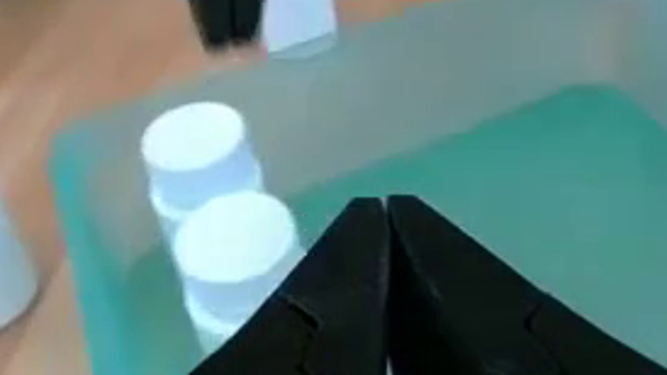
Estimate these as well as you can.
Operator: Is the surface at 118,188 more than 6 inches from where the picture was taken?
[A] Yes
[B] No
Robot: [A]
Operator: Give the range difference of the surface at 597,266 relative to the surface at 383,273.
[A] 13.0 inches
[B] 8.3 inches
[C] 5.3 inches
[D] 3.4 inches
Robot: [B]
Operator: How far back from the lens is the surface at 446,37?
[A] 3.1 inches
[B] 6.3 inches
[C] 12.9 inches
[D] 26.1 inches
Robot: [C]
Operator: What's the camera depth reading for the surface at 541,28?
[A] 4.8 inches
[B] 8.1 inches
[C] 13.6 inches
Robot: [C]
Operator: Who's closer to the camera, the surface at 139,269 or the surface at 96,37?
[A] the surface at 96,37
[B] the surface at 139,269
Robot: [B]
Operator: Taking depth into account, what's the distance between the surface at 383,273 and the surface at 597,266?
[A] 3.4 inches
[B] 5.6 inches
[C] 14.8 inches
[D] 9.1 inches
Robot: [D]
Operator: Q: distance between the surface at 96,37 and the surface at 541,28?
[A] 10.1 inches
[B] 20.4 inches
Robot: [A]
